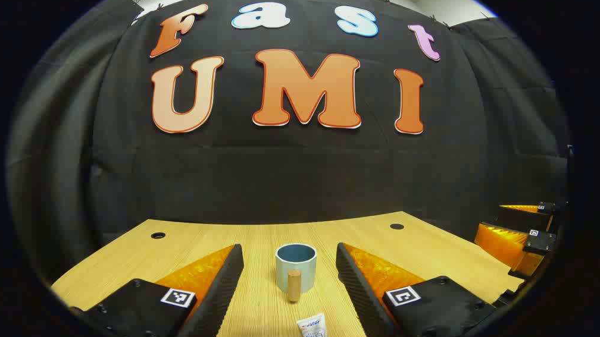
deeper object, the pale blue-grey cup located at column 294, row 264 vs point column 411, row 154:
point column 411, row 154
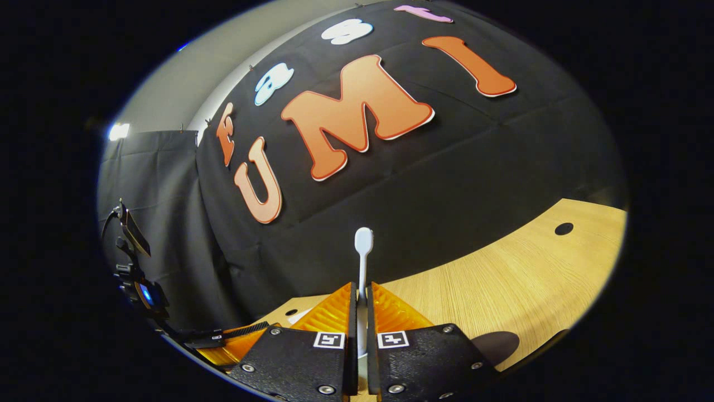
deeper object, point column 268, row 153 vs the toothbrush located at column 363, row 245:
point column 268, row 153
